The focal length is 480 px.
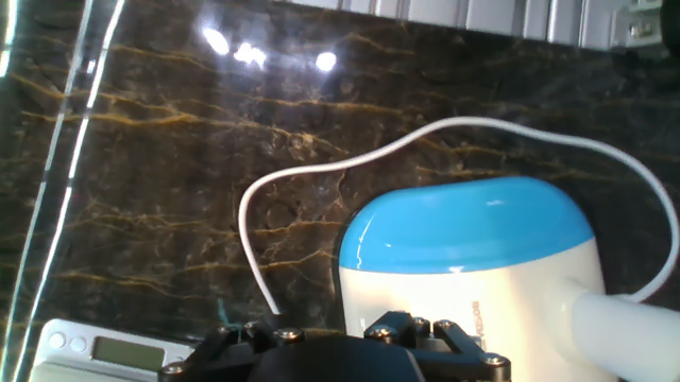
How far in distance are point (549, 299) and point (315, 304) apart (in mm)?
138

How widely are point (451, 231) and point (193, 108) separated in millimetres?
180

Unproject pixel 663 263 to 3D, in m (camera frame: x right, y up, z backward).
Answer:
(0.209, -0.050, -0.314)

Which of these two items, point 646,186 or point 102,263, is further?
point 646,186

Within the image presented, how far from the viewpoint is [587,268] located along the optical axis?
0.921ft

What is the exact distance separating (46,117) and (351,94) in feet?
0.639

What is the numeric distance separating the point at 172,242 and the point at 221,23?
146mm

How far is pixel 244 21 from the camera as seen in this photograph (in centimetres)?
31.8

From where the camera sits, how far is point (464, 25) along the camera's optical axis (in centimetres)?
32.6

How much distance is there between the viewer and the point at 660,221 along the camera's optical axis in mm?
317

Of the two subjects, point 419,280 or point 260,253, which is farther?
point 260,253

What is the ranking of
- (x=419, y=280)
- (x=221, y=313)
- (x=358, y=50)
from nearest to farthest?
(x=419, y=280) < (x=221, y=313) < (x=358, y=50)

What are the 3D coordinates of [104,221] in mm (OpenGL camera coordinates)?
(-149, -21, -301)

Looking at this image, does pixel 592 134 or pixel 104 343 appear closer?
pixel 104 343

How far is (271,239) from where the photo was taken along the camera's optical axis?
0.305 meters

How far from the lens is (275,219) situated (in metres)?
0.306

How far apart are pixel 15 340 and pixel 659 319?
347 mm

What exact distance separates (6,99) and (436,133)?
0.276 meters

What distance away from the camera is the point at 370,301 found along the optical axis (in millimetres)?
283

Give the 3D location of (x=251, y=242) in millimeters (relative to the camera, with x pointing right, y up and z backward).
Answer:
(-58, -35, -304)

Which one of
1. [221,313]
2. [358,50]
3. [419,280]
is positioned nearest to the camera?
[419,280]

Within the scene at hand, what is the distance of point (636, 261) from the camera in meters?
0.314

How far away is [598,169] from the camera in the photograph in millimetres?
319
